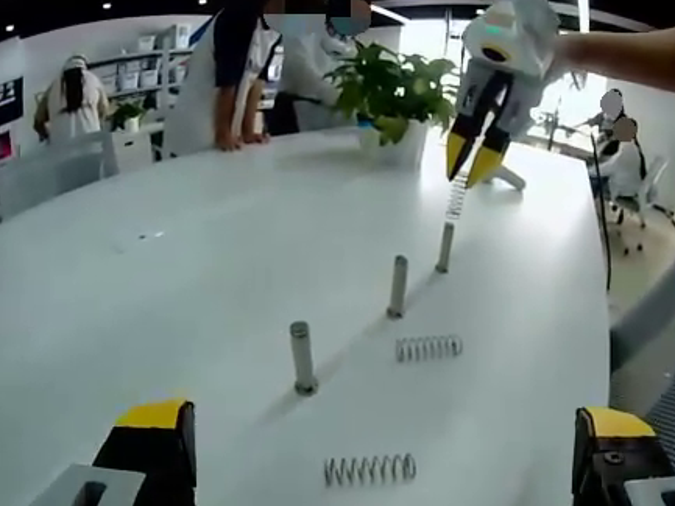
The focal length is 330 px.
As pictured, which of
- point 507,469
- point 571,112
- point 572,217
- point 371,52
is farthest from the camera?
point 571,112

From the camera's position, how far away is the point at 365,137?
848mm

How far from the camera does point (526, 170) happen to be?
0.898 meters

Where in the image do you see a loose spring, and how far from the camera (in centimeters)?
(370, 469), 16.1 centimeters

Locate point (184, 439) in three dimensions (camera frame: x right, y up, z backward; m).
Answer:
(-0.051, -0.057, -0.084)

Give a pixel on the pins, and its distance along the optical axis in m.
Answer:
(303, 355), 0.199 m

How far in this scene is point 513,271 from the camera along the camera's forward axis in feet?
1.163

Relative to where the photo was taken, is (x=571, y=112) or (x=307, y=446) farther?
(x=571, y=112)

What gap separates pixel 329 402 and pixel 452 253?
26.4 centimetres

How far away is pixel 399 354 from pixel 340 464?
106mm

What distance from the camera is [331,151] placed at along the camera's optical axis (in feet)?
3.195

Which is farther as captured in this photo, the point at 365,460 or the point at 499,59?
the point at 499,59

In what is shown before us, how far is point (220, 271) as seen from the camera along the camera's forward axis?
0.359 metres

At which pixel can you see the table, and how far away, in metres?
[251,229], 0.462 metres

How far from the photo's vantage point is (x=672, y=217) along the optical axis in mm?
2998

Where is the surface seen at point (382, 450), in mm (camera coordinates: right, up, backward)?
(23, -120, -173)

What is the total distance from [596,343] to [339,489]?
0.263 metres

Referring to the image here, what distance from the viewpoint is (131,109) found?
2.380 metres

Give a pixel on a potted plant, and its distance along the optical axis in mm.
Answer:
[396, 97], 718 mm

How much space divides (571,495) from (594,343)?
16.8cm

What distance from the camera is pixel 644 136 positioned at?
288.3 centimetres
